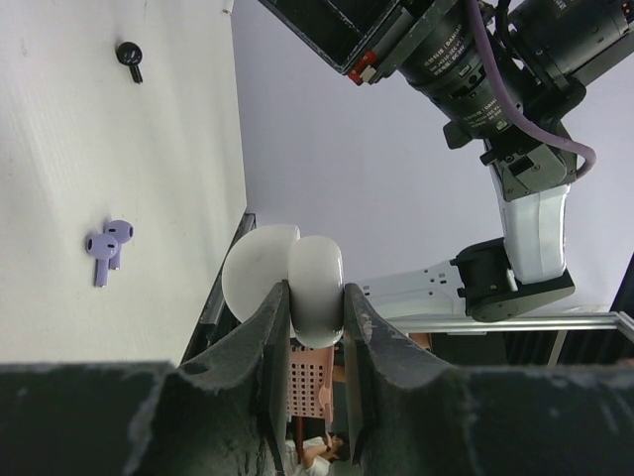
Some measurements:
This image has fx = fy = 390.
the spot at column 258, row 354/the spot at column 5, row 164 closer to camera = The spot at column 258, row 354
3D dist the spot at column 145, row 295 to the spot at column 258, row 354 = 25cm
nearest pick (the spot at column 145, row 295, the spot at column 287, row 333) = The spot at column 287, row 333
